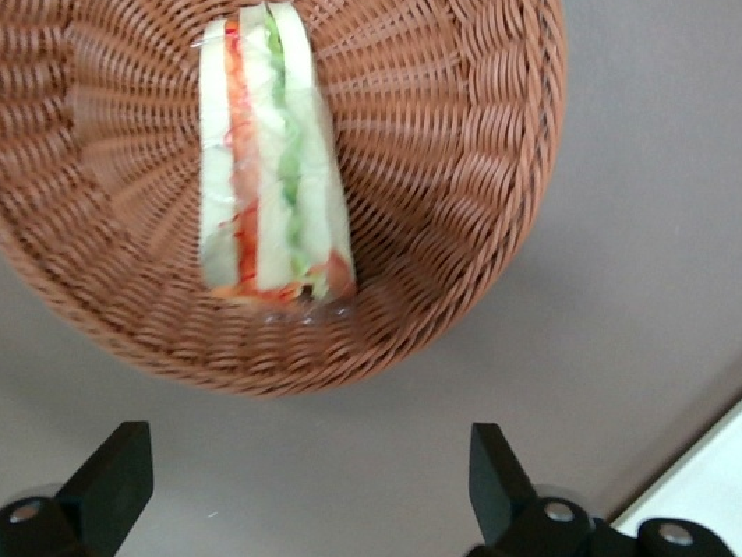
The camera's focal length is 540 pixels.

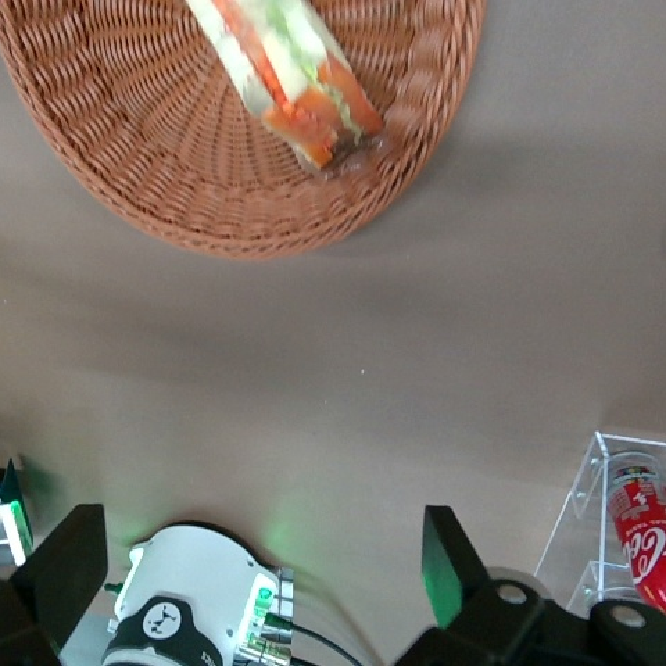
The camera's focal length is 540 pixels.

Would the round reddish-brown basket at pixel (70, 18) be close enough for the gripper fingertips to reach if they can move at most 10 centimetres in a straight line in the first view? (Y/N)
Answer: N
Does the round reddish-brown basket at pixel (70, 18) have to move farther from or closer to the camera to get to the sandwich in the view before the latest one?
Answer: closer
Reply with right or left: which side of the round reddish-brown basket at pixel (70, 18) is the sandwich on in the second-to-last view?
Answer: right
